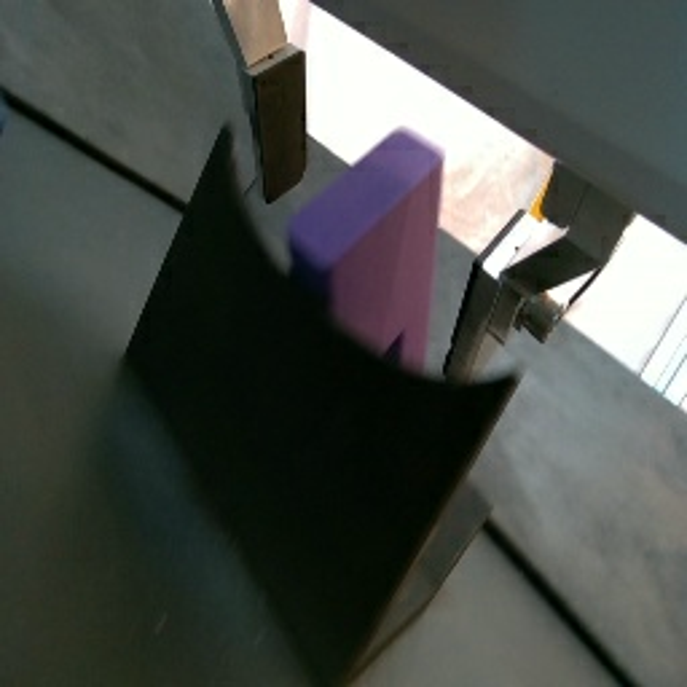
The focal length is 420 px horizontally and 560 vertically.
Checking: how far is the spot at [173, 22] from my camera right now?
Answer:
The spot at [173, 22] is at a depth of 436mm.
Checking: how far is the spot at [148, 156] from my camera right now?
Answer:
The spot at [148, 156] is at a depth of 399mm.
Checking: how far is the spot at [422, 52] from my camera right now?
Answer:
The spot at [422, 52] is at a depth of 77mm.
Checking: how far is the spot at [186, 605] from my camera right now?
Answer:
The spot at [186, 605] is at a depth of 96mm.
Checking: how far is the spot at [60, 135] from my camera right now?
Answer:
The spot at [60, 135] is at a depth of 334mm.
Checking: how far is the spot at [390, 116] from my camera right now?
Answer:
The spot at [390, 116] is at a depth of 650mm.
